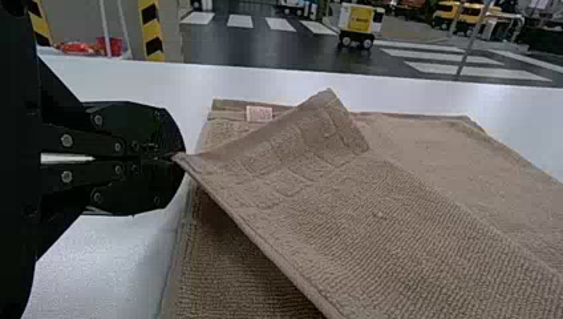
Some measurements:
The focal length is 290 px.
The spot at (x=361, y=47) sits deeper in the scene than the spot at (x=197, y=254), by 5071 mm.
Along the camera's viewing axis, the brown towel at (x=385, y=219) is 195 mm out.
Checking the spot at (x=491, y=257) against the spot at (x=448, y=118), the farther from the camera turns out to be the spot at (x=448, y=118).
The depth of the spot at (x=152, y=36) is 1816 mm.
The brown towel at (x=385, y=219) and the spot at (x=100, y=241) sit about 182 mm from each other.
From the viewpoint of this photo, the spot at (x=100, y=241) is 172 mm away.
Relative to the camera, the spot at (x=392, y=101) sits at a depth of 426 mm.
